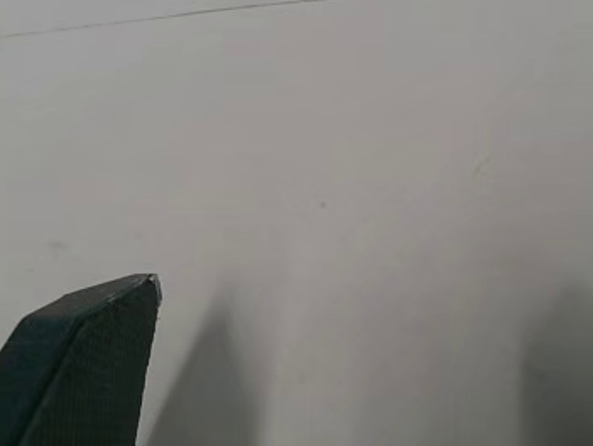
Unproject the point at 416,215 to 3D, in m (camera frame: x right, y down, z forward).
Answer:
(0.024, -0.001, 0.132)

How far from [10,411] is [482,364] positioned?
70 mm

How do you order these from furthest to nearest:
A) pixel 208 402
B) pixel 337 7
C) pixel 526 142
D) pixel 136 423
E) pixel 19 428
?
pixel 337 7, pixel 526 142, pixel 208 402, pixel 136 423, pixel 19 428

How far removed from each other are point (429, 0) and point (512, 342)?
12.5 centimetres

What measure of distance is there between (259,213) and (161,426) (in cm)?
5.1

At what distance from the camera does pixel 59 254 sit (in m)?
0.148

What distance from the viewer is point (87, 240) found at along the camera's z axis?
149 millimetres

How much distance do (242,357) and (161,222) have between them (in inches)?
1.76

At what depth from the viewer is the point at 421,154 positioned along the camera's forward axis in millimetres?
145

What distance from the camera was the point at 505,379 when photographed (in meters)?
0.101

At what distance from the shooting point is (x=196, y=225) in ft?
0.473

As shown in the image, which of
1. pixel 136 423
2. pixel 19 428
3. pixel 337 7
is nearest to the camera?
pixel 19 428

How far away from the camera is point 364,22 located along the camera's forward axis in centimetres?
19.6

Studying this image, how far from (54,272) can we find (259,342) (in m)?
0.052

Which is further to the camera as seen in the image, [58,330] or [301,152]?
[301,152]

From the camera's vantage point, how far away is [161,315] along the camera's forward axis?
5.02 inches

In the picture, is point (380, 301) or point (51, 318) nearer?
point (51, 318)

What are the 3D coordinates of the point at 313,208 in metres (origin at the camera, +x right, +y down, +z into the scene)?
(0.004, -0.003, 0.140)

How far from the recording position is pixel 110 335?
81mm

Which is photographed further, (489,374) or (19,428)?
(489,374)

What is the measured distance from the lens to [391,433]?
9.9 cm

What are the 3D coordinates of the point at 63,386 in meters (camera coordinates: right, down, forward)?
(-0.023, 0.016, 0.067)
